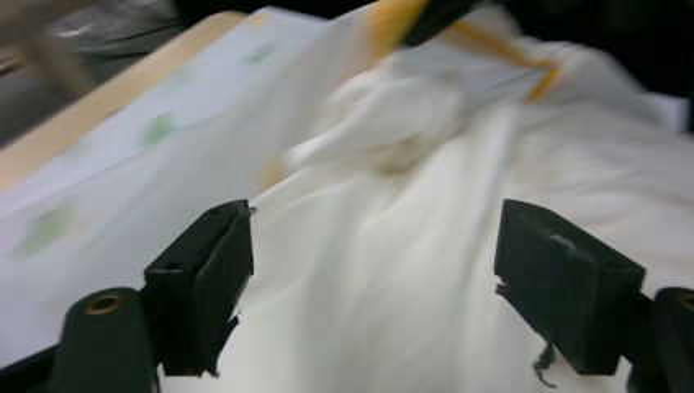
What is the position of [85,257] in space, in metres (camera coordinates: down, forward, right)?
(0.047, 0.270, -0.200)

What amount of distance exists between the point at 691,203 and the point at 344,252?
25.2cm

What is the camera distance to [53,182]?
0.321m

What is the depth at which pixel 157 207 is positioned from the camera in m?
0.298

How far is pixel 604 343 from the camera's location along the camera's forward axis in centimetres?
7.1

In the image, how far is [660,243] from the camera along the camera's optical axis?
239mm

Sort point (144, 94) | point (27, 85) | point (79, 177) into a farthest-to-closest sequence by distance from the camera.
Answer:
point (27, 85)
point (144, 94)
point (79, 177)

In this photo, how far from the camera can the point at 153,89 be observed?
406mm

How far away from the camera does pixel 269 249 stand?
266 millimetres

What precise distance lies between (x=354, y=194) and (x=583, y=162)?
0.188 metres

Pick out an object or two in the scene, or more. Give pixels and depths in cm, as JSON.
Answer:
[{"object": "white sheet", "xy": [393, 271], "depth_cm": 24.9}]

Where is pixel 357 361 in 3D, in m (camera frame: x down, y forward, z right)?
(0.100, 0.215, 0.006)

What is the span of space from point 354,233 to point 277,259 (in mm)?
60

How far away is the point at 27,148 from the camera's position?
0.372m

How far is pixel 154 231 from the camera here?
282mm

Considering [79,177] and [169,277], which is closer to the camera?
[169,277]

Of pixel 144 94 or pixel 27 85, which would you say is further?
pixel 27 85
